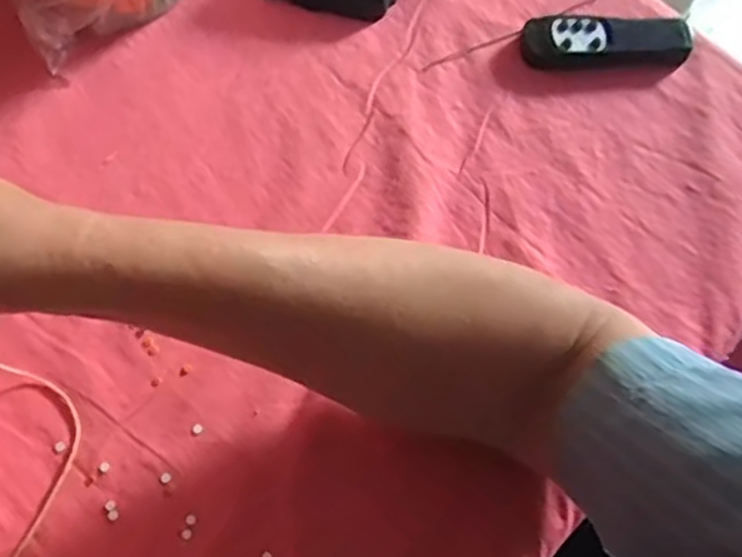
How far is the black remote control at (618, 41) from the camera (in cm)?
53.5
